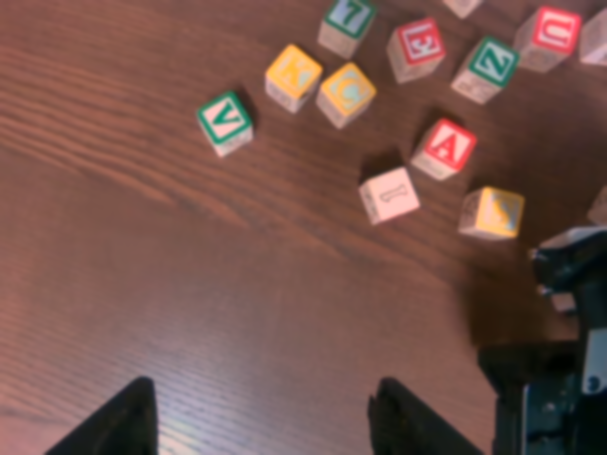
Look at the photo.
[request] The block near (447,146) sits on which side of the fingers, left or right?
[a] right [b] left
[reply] a
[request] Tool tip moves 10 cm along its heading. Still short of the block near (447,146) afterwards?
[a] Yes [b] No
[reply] a
